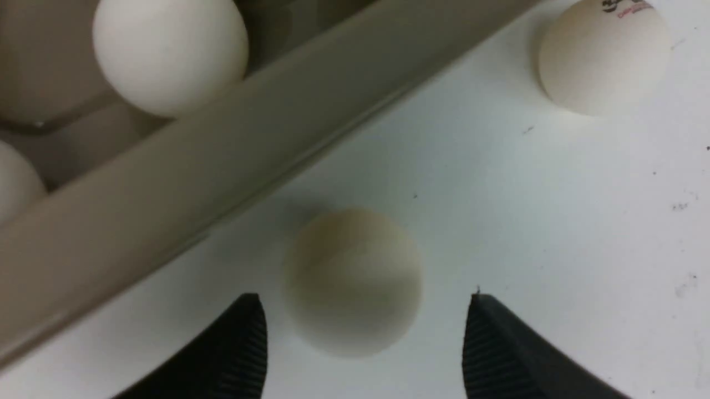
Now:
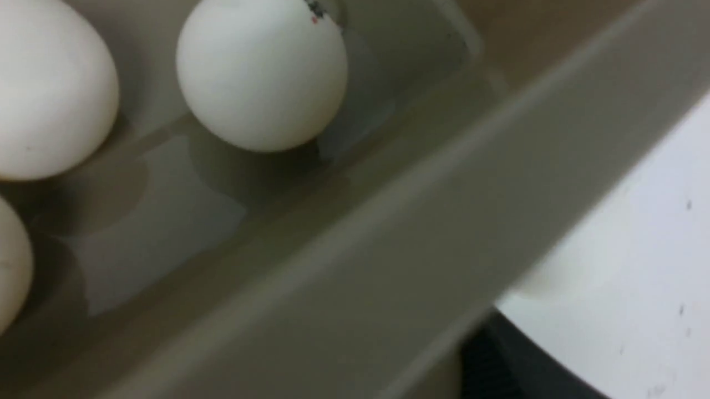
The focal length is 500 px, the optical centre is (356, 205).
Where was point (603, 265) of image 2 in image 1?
[637, 110]
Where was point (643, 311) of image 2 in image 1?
[668, 146]
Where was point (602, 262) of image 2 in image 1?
[637, 107]
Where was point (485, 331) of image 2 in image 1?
on the gripper
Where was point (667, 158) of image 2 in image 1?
[697, 32]
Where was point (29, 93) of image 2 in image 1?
out of view
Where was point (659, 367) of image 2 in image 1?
[678, 188]
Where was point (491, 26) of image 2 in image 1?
out of view
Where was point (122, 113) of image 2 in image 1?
out of view
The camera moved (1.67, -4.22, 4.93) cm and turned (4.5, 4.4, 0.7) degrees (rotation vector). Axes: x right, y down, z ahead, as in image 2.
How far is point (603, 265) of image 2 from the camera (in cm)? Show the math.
Same point in image 1: (637, 110)
Lens distortion: small
Corrected for the turn = (637, 110) rotated by (-4.5, -4.4, -0.7) degrees = (585, 150)
Shift in y = 150 − 265 = -115 px
Pixels from centre = 150 − 205 = -55 px
Depth = (focal length × move down − pixels from centre × move ahead) / shift = (500 × (-4.22) − (-55) × 4.93) / (-115) = (-2110 − (-271.15)) / (-115) = -1838.85 / (-115) = 16.0 cm
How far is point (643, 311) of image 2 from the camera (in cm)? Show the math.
Same point in image 1: (668, 146)
Lens distortion: small
Corrected for the turn = (668, 146) rotated by (-4.5, -4.4, -0.7) degrees = (615, 184)
Shift in y = 184 − 311 = -127 px
Pixels from centre = 184 − 205 = -21 px
Depth = (focal length × move down − pixels from centre × move ahead) / shift = (500 × (-4.22) − (-21) × 4.93) / (-127) = (-2110 − (-103.53)) / (-127) = -2006.47 / (-127) = 15.8 cm
